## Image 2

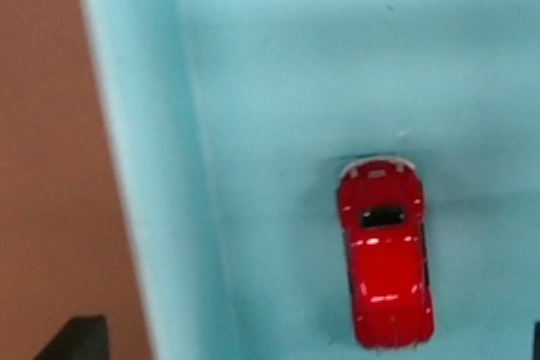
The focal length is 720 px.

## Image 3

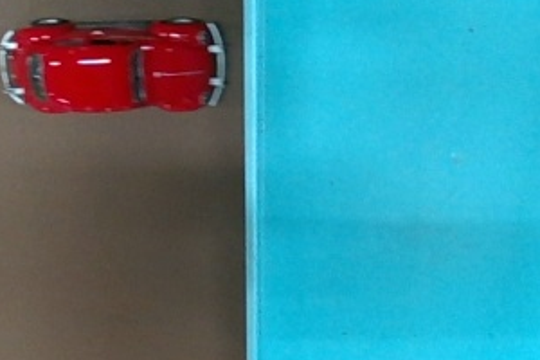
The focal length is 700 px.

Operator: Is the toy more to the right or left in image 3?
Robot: Left
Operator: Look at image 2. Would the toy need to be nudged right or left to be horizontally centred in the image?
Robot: Left
